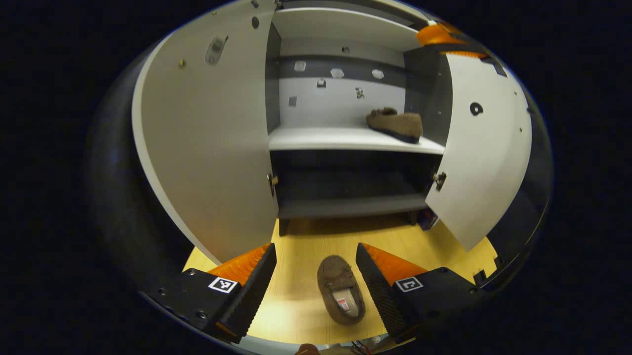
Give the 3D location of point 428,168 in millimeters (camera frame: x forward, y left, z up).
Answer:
(380, -336, 39)

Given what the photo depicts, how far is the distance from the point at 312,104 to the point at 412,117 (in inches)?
13.78

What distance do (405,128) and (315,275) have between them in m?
0.449

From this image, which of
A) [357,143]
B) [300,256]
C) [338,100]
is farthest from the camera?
[338,100]

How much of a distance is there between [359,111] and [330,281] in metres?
0.615

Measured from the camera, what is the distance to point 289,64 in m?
0.403

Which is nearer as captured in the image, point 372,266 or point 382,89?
point 372,266

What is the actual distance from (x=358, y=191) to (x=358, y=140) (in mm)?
204

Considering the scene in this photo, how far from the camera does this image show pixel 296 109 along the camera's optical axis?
50.2cm

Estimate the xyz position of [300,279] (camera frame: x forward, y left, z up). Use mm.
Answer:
(321, 36, -280)

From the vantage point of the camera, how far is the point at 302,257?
385mm

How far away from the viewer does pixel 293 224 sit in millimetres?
497

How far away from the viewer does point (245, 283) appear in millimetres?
71

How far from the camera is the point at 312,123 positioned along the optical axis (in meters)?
0.531

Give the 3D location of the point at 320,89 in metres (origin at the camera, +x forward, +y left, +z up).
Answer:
(0.466, -0.017, 0.358)

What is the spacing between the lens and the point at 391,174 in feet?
1.761

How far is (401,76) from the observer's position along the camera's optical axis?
0.421 metres

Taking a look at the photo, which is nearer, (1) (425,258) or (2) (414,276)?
(2) (414,276)

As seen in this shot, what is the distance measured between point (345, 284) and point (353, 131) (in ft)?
1.441

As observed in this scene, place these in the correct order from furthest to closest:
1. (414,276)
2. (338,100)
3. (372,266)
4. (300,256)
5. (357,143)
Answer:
(338,100), (300,256), (357,143), (372,266), (414,276)

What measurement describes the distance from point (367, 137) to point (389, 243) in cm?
35.8

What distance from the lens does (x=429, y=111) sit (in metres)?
0.352

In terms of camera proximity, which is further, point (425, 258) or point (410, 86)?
point (410, 86)
